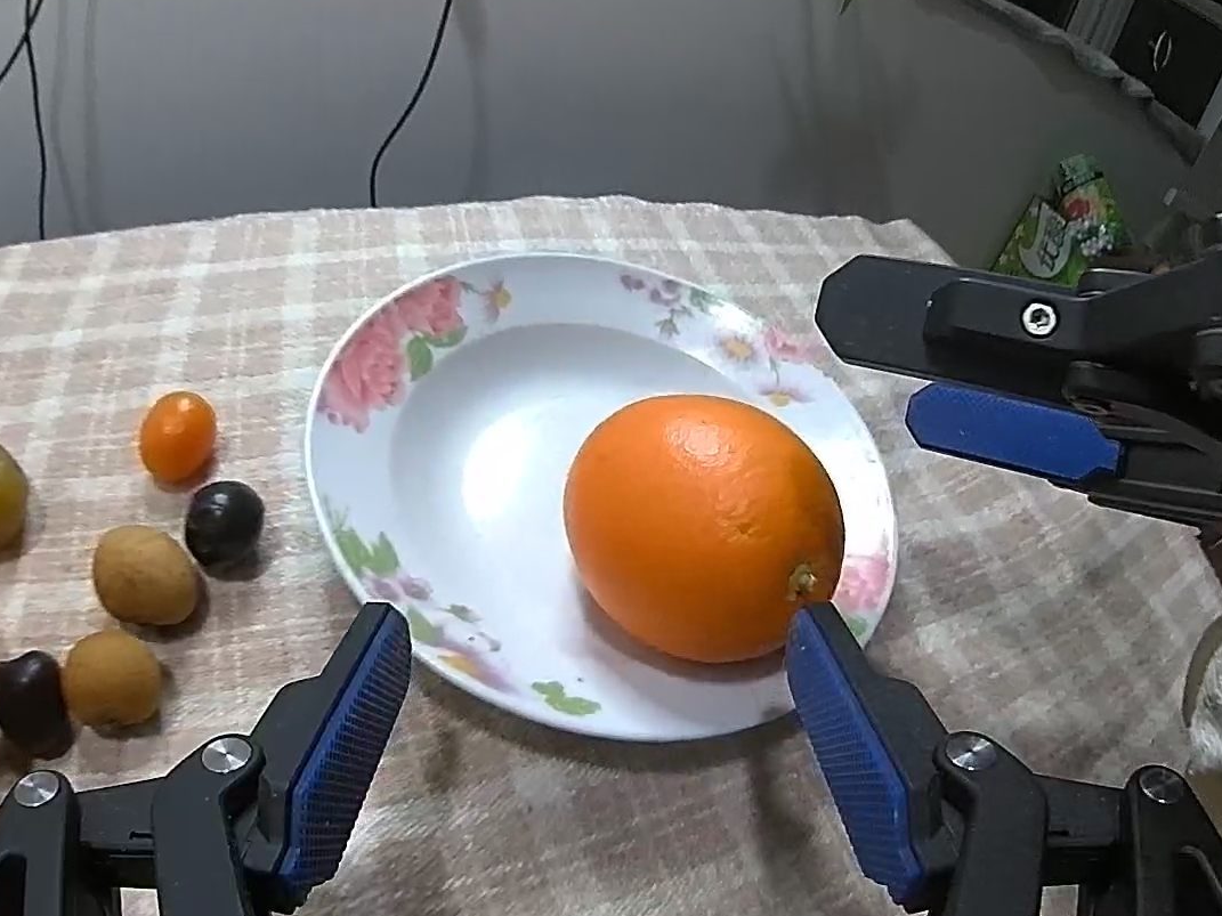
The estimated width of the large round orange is 6.5 cm.
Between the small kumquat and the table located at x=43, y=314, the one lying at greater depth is the table.
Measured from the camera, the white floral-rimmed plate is 20.7 cm away.
